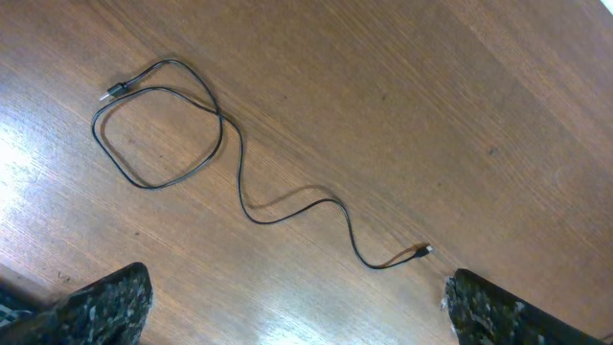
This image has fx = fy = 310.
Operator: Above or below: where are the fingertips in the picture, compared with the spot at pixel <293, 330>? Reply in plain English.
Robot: In the picture, the fingertips are above the spot at pixel <293, 330>.
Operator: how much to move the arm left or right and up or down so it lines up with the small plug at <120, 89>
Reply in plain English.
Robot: It needs 21.1 centimeters to the left and 0.4 centimeters up.
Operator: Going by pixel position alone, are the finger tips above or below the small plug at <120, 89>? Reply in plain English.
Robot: The finger tips appear below the small plug at <120, 89> in the 2D image.
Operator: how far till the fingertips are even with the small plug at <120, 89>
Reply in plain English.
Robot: Close to 28.1 centimeters.
